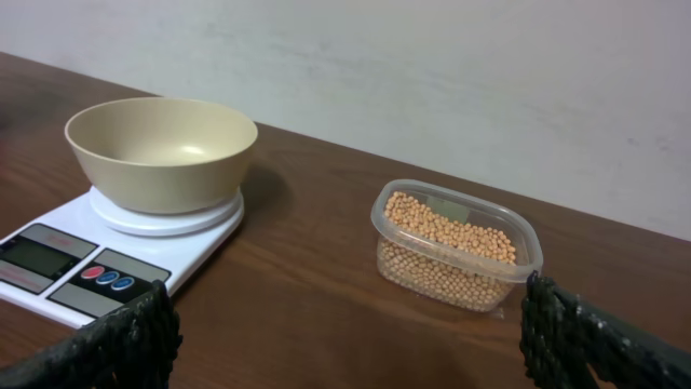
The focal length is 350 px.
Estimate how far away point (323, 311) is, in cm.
30.9
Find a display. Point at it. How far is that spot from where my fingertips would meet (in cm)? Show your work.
Where the fingertips would meet: at (341, 321), depth ≈ 9.5 cm
Display: at (35, 257), depth ≈ 28.2 cm
Ahead = object depth − fingertip depth = 28.2 − 9.5 = 18.7 cm
Right of the fingertips ≈ -24.9 cm
Down from the fingertips ≈ 1.8 cm
Straight-line distance = √(ahead² + right² + down²) = √(18.7² + (-24.9)² + 1.8²) = 31.2 cm
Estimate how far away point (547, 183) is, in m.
0.580
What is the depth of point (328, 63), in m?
0.576
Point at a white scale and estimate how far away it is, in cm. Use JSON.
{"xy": [84, 257], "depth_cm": 28.9}
